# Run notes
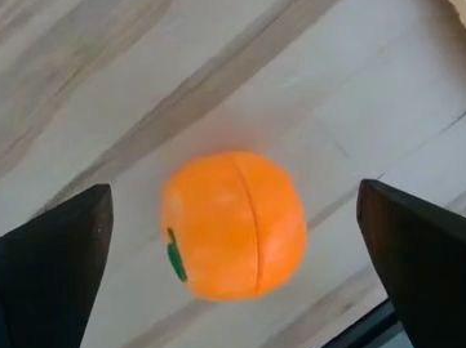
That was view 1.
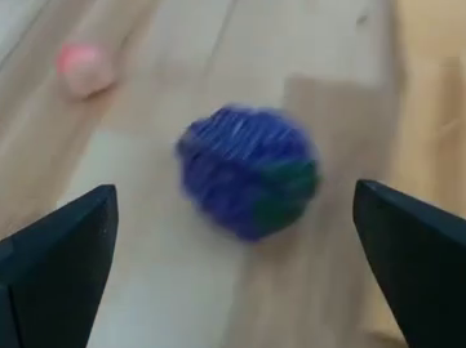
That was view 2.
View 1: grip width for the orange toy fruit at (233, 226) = 5 centimeters
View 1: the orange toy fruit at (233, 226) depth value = 13 centimeters
